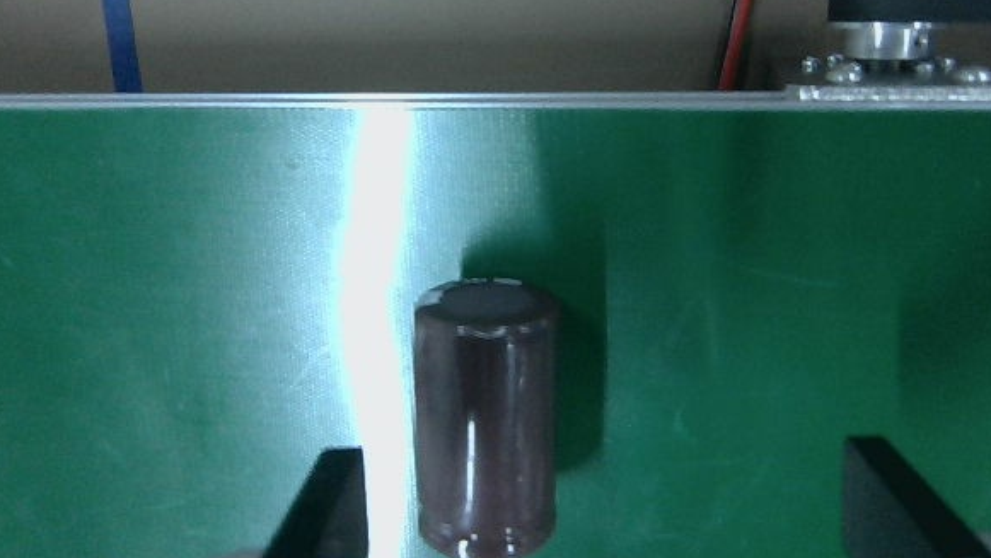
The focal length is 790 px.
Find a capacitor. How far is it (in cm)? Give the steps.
Location: (485, 333)
Edge pixels: (415, 419), (553, 421)
Apparent span = sqrt((553 - 415)**2 + (421 - 419)**2) = 138 px
Real span ~ 3.0 cm
Distance = focal length * real span / apparent span = 790 * 3.0 / 138 = 17.2 cm
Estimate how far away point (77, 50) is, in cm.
26.3
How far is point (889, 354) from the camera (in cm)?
16.7
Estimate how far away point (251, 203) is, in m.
0.19
